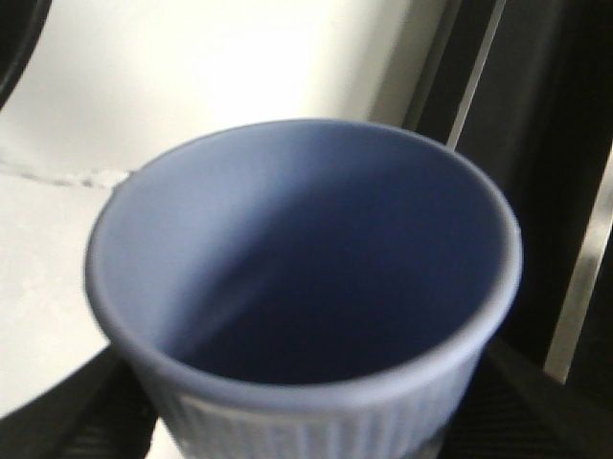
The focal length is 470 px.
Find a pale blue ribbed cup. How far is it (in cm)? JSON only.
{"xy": [306, 277], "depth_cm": 13.6}
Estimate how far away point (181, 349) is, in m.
0.114
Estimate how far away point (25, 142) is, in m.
0.345
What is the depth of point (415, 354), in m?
0.121
